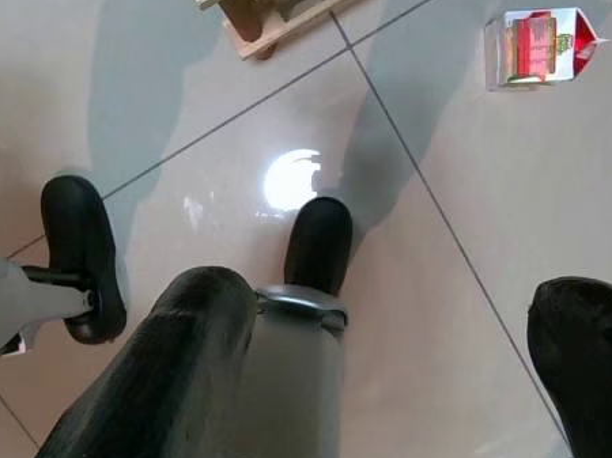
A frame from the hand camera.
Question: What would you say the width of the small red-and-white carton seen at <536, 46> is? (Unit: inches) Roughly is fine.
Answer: ~3 inches.

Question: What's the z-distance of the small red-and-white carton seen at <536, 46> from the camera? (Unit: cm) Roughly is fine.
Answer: ~53 centimeters.

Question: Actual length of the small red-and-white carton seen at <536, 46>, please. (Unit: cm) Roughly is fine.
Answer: ~11 centimeters.

